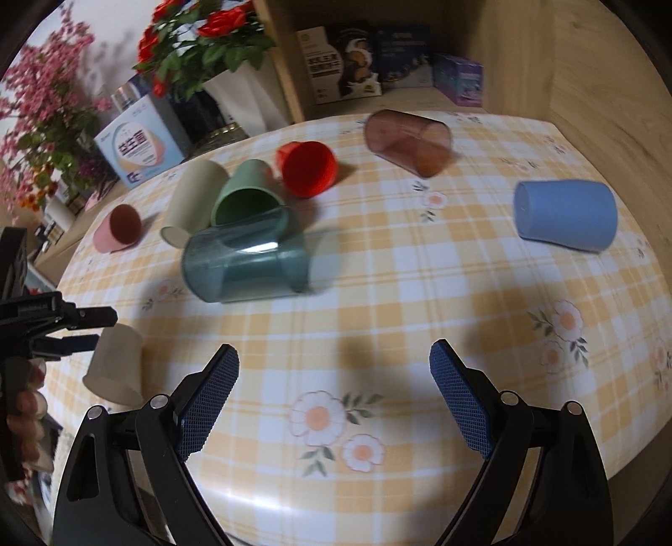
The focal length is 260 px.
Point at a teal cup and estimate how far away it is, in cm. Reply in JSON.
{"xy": [255, 256], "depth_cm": 17.3}
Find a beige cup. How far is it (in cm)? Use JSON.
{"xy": [204, 179], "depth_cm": 27.1}
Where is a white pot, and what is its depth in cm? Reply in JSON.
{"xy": [250, 95], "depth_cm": 38.7}
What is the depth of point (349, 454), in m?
0.14
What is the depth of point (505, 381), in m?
0.14
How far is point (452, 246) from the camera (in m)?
0.21
